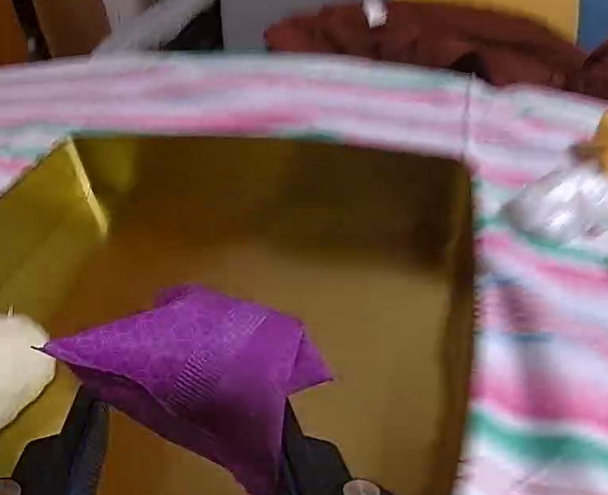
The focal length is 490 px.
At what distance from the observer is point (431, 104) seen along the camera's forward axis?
40.7cm

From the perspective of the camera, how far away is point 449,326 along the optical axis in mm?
240

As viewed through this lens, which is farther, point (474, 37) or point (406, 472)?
point (474, 37)

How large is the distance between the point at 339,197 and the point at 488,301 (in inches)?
4.26

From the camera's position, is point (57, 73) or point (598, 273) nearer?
point (598, 273)

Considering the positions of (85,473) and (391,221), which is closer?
(85,473)

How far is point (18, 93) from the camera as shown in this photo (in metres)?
0.53

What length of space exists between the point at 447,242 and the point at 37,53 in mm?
1190

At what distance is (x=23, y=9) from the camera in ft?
3.18

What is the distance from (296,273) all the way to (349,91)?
22.9cm

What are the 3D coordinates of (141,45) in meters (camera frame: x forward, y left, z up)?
(0.698, 0.242, 0.324)

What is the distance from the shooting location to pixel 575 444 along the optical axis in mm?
181

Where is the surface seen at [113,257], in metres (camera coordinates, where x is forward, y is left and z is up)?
(0.291, 0.119, -0.006)

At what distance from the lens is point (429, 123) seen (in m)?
0.38

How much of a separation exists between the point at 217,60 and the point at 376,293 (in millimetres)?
367

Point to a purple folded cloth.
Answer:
(215, 357)

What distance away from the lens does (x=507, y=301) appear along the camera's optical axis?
0.24 metres

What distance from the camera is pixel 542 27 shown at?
0.79m
